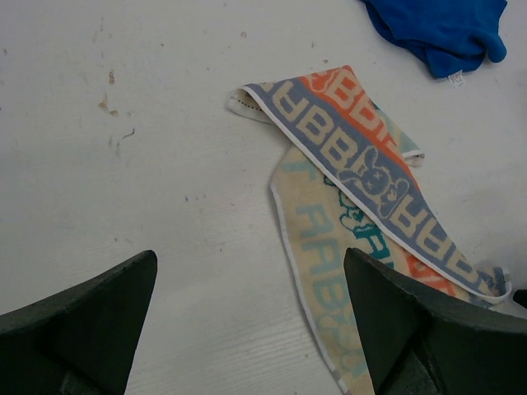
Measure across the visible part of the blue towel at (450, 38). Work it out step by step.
Physical span ≈ 15.7 cm
Opposite edges: (384, 38), (500, 38)
Span in the image = 500 - 384 = 116 px
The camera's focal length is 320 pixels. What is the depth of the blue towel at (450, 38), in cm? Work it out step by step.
Depth = focal length * physical span / span in the image = 320 * 15.7 / 116 = 43.3 cm
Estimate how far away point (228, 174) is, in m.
0.347
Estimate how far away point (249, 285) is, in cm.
32.6
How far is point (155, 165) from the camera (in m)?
0.331
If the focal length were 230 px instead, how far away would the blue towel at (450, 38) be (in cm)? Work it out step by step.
Depth = focal length * physical span / span in the image = 230 * 15.7 / 116 = 31.1 cm
